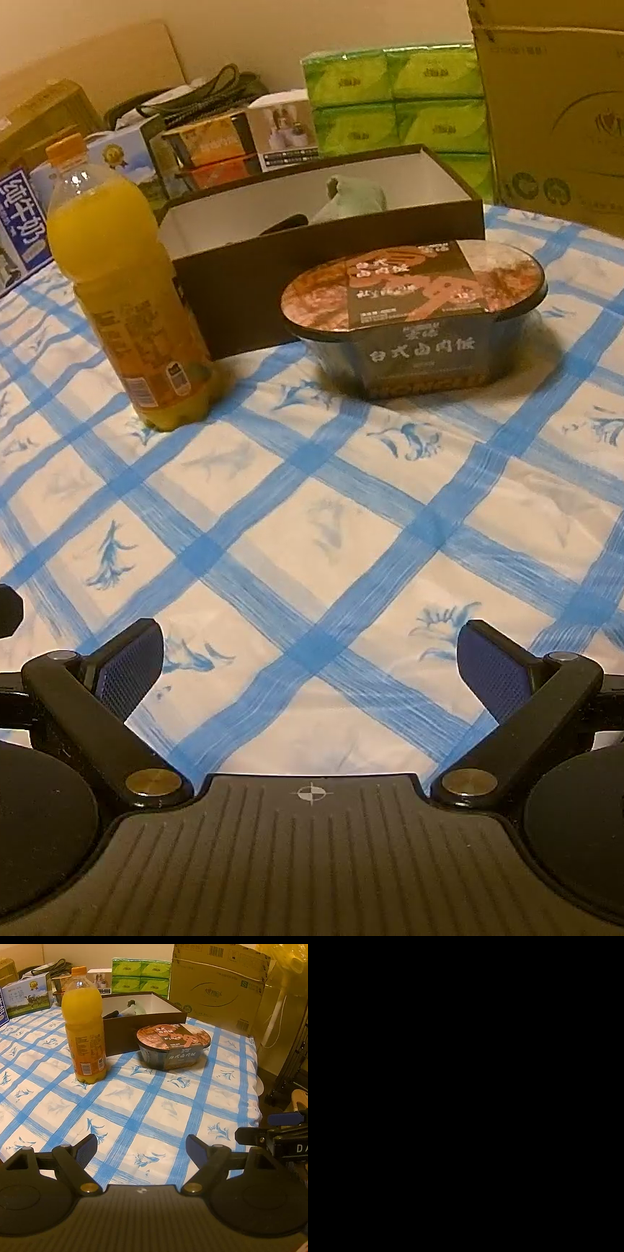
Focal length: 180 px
viewer distance to the point at (271,995) (metres):
0.761
the orange juice bottle at (83,1025) depth (from camera) (metres):
0.311
Distance (the sealed instant-meal bowl at (173,1048), the dark brown open cardboard box at (124,1034)) (metres):
0.149
sensor-to-dark brown open cardboard box at (124,1034) distance (metres):
0.459
the big cardboard box at (217,984) distance from lens (metres):
0.581
camera-to-sealed instant-meal bowl at (173,1048) distance (metres):
0.401
the point at (175,1167) depth value (metres):
0.302
3D dist the orange juice bottle at (83,1025) to the big cardboard box at (217,984) (metres):
0.578
